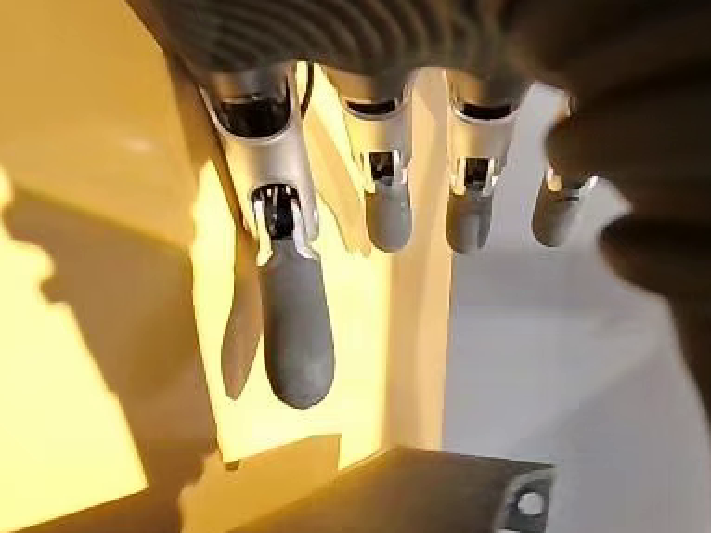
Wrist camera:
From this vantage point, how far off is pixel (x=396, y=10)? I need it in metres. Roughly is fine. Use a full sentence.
The camera sees pixel (x=396, y=10) at a depth of 0.07 metres.
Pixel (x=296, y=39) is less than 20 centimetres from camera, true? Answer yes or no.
Yes.
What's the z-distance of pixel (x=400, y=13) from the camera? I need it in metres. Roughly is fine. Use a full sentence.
The range from the camera to pixel (x=400, y=13) is 0.07 metres.
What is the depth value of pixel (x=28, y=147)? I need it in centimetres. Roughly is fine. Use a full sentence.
The range from the camera to pixel (x=28, y=147) is 8 centimetres.
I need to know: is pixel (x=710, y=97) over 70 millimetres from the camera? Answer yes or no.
No.
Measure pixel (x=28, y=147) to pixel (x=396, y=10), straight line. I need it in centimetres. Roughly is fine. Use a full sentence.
The direct distance between pixel (x=28, y=147) and pixel (x=396, y=10) works out to 5 centimetres.
